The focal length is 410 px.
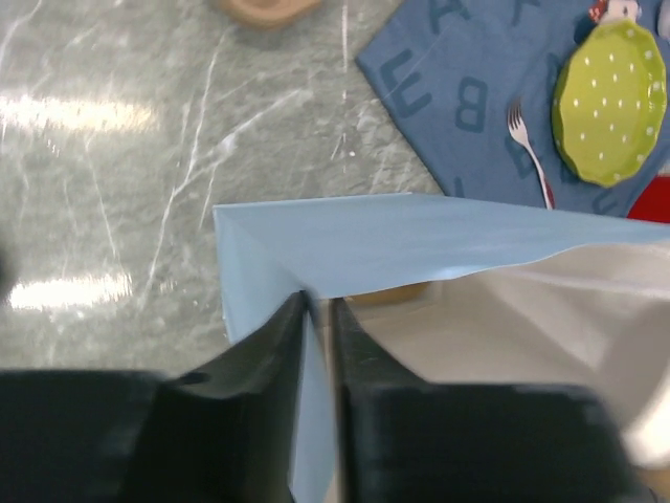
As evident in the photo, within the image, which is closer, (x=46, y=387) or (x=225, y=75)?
(x=46, y=387)

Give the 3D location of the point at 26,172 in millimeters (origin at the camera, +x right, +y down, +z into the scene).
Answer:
(-237, -63, 313)

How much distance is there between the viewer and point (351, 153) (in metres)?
0.411

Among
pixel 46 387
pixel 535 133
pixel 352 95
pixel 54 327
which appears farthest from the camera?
pixel 535 133

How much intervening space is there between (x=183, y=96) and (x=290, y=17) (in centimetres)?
11.1

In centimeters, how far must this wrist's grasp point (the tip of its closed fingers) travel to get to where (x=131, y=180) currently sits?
26.5

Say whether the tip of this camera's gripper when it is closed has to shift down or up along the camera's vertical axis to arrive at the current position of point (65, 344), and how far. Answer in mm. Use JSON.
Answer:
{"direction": "down", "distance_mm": 59}

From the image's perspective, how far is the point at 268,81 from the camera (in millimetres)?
368

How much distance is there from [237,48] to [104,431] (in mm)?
380

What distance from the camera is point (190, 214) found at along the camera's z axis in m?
0.364

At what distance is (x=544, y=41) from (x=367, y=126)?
0.244 m

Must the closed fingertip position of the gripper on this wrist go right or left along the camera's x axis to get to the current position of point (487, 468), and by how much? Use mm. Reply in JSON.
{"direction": "right", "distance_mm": 17}

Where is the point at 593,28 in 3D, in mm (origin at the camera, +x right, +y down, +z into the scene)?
(311, -270, 486)

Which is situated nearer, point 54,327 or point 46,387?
point 46,387

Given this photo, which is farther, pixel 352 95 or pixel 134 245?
pixel 352 95

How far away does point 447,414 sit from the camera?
32mm

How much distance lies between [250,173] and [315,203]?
6.6 centimetres

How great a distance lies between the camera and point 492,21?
43.4cm

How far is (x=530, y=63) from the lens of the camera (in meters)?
0.465

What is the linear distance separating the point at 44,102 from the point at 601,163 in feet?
2.023

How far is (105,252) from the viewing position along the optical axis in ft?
1.130

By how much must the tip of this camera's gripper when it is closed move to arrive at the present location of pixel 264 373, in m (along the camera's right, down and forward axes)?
(-0.007, 0.005, -0.072)

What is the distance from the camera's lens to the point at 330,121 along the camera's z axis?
15.61 inches

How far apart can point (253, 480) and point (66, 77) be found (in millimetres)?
357

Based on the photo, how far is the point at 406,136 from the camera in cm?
42.5

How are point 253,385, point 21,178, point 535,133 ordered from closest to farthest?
1. point 253,385
2. point 21,178
3. point 535,133

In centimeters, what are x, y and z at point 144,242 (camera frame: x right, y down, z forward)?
(-16.4, -1.0, 35.5)
